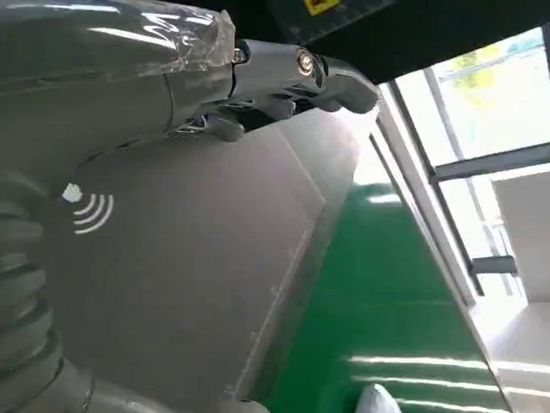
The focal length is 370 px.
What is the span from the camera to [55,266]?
0.211 m

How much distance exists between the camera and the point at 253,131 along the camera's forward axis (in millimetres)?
364

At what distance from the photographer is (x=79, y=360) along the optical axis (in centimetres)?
21.3

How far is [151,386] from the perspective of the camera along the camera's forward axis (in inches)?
9.50

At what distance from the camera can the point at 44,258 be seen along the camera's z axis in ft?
0.681

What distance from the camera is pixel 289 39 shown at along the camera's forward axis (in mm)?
274
